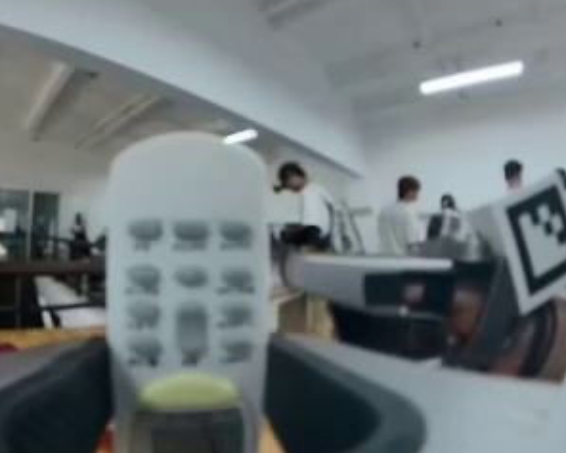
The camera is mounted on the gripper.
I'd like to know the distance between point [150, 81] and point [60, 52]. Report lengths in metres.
0.59
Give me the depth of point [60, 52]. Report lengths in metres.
1.05
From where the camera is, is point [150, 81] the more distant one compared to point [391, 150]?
no
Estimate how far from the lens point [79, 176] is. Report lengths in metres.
5.70
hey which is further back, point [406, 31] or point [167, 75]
point [406, 31]
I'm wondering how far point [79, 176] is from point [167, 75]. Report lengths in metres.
5.84
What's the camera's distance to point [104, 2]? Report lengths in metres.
1.18
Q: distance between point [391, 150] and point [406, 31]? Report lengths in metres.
1.90
